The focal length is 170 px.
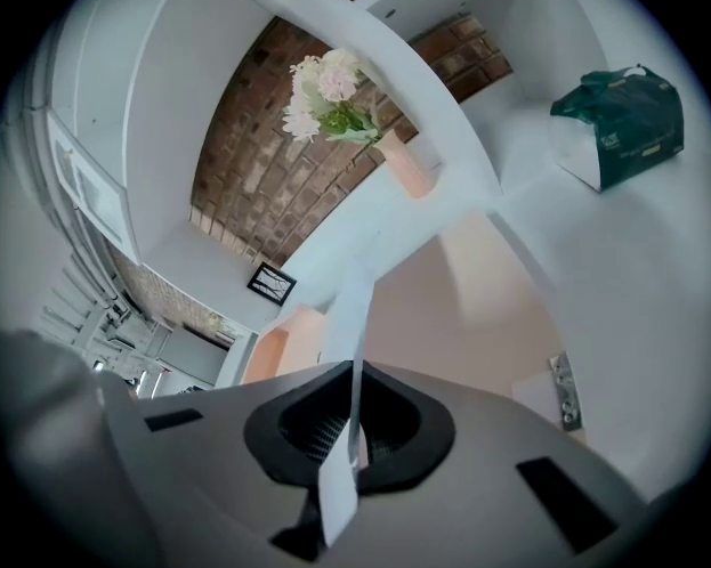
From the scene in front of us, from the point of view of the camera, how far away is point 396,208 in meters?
0.352

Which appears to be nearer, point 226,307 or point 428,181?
point 428,181

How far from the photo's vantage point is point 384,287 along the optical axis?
0.243 meters

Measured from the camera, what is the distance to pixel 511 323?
10.3 cm

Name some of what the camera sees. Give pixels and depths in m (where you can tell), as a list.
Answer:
- sheet (362, 301)
- folder (482, 301): 0.130 m

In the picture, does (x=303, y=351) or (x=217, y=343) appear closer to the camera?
(x=303, y=351)

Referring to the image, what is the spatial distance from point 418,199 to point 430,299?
23.1 centimetres

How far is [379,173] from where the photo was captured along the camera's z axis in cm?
35.4

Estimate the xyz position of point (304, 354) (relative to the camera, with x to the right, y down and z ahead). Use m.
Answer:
(-0.098, 0.134, 0.310)

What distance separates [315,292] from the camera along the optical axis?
452mm

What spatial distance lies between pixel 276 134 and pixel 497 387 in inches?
24.49

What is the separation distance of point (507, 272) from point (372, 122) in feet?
0.879

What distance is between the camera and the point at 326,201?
49.5 centimetres

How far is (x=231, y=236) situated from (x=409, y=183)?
717 millimetres

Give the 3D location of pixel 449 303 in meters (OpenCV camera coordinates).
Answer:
(0.091, 0.020, 0.155)

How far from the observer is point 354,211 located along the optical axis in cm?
43.0

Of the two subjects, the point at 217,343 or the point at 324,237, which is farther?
the point at 217,343

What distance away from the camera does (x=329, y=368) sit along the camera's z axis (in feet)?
0.306
